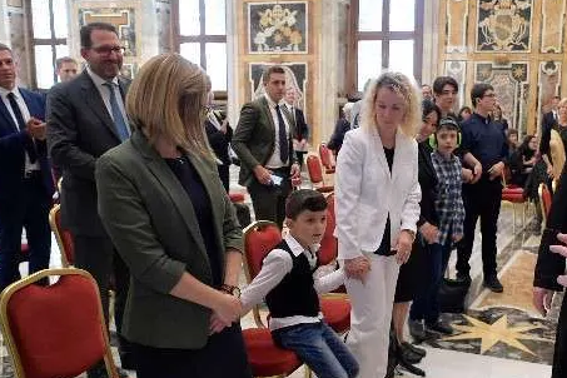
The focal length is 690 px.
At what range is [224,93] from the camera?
49.7 feet

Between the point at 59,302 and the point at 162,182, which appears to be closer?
the point at 162,182

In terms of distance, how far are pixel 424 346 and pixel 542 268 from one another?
209cm

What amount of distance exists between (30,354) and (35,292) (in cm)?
21

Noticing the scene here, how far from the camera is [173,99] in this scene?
7.13 feet

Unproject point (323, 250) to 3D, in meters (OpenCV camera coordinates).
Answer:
(0.26, 0.39, 4.31)

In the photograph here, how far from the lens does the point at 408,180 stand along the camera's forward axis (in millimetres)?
3487

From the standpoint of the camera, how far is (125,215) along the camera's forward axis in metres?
2.13

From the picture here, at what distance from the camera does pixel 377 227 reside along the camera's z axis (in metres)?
3.37

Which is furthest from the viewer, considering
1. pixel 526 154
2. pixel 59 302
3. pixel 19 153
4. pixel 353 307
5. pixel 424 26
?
pixel 424 26

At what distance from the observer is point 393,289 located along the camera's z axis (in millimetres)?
3567

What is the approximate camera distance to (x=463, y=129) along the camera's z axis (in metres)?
5.64

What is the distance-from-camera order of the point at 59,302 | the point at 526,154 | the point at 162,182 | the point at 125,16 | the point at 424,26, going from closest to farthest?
the point at 162,182 < the point at 59,302 < the point at 526,154 < the point at 424,26 < the point at 125,16

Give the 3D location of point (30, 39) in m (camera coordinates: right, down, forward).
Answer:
(-5.85, -3.48, 17.56)

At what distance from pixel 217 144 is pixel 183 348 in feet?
15.4

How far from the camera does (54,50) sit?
17.5 m

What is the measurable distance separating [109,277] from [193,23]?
12003 millimetres

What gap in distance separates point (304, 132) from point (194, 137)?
4594 mm

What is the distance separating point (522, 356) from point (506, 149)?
7.25ft

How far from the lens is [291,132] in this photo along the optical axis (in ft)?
19.8

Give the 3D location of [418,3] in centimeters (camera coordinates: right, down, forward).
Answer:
(259, -353, 1314)

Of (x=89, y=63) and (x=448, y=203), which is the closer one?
(x=89, y=63)

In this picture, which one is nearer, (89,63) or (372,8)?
(89,63)
